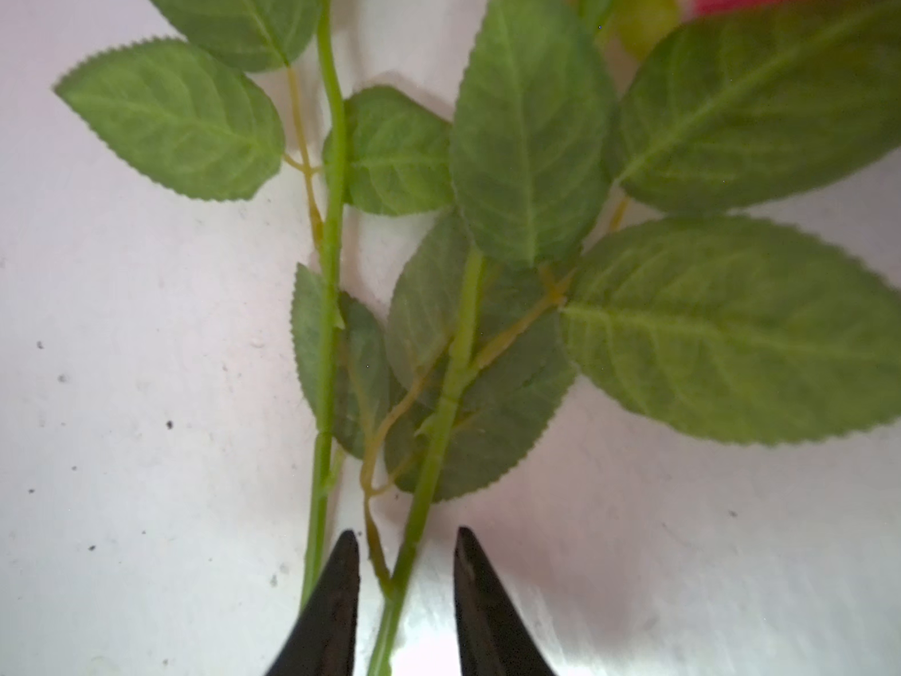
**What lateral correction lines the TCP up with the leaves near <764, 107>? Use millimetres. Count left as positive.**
-61

